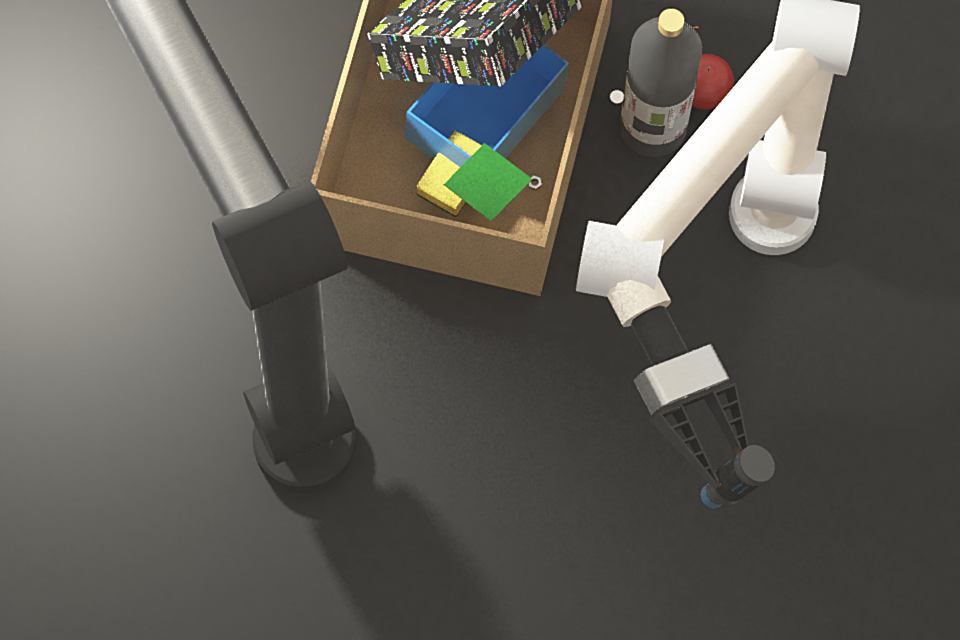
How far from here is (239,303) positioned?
3.499 metres

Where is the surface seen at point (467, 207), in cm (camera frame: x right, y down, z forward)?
(-1.6, -14.6, 354.5)

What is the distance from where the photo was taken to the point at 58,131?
3.579 m

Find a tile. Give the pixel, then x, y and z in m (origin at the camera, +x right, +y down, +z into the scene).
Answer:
(487, 182), at (0.009, -0.173, 3.437)

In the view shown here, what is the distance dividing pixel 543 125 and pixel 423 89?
166 mm

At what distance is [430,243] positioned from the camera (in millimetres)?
3429

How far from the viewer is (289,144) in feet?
11.734

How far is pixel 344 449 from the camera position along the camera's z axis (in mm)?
3397

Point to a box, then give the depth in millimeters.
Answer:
(465, 38), 3324 millimeters

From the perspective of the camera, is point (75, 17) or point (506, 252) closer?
point (506, 252)

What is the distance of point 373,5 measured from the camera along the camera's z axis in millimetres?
3516

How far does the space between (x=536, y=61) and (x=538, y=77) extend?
3.0cm

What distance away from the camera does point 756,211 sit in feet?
11.446

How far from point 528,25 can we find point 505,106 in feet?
0.702

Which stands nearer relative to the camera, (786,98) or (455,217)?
(786,98)

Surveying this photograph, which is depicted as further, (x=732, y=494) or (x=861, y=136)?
(x=861, y=136)

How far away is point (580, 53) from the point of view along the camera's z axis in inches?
142.66

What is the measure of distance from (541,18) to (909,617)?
868 mm

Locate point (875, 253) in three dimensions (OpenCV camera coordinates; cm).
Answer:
(51.1, -8.6, 353.3)
